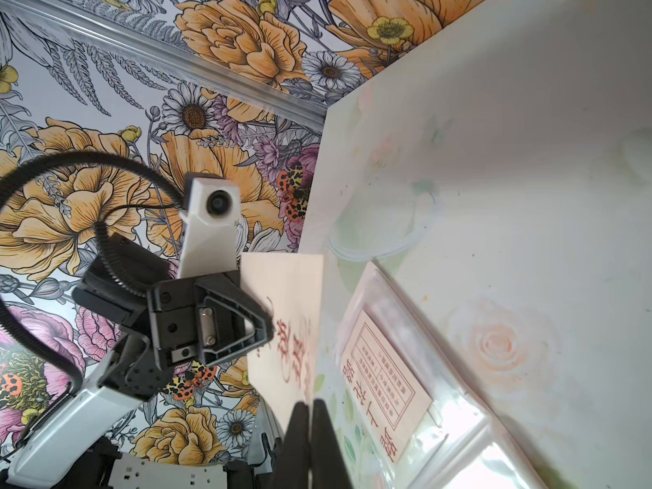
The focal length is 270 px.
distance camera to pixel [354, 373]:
42 centimetres.
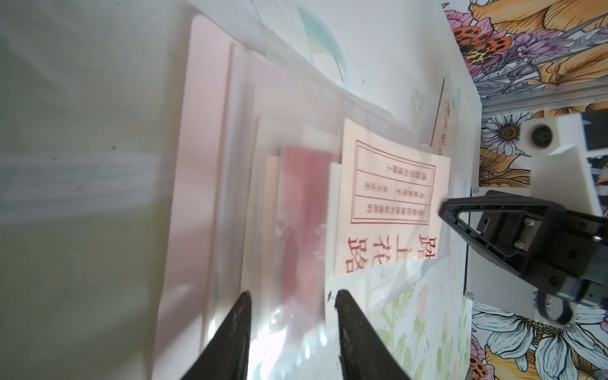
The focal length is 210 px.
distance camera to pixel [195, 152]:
9 centimetres.
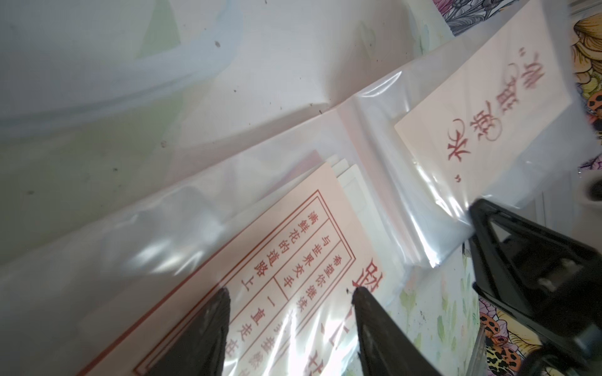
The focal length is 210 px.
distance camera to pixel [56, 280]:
7 centimetres.
